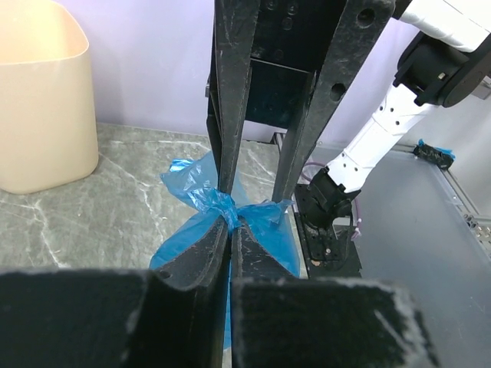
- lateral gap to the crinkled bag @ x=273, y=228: 0.9 inches right
